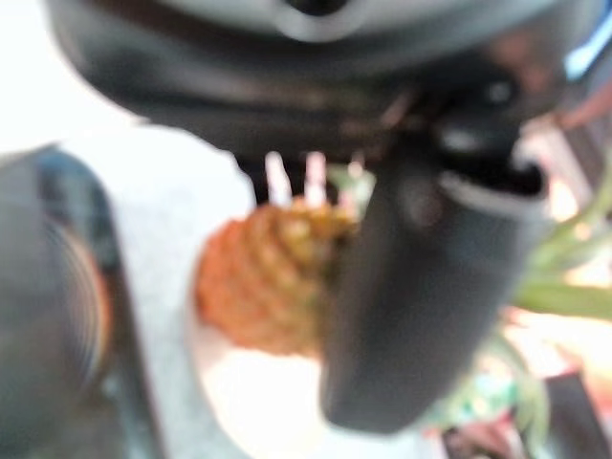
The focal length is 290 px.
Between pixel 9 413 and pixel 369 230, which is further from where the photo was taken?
pixel 9 413

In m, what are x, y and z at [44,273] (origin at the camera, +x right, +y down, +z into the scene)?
(-0.109, 0.013, 0.114)

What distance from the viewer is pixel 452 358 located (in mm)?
67

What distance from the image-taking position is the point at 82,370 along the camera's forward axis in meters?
0.110

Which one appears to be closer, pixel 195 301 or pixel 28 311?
pixel 28 311

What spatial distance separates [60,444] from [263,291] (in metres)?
0.087

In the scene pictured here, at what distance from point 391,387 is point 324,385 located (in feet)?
0.076

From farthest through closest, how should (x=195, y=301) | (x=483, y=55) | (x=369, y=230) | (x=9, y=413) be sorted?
(x=195, y=301) → (x=9, y=413) → (x=369, y=230) → (x=483, y=55)

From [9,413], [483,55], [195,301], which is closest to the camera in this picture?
[483,55]

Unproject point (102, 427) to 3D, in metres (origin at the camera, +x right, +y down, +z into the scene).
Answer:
(-0.081, 0.070, 0.108)

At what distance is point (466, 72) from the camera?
0.144 feet

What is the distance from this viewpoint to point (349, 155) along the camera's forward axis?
7.3cm

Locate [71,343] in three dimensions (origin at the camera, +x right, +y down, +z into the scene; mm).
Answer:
(-96, 40, 111)

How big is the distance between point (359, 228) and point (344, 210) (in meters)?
0.044

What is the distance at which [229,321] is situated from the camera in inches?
5.09

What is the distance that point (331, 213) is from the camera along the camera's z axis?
0.363ft

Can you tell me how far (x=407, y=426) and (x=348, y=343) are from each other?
1.52 inches

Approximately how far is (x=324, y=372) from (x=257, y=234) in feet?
0.180

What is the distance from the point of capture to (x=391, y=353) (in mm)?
70

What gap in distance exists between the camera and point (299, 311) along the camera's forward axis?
107 millimetres

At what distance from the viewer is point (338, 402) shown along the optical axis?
0.290ft

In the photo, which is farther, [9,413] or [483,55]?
[9,413]
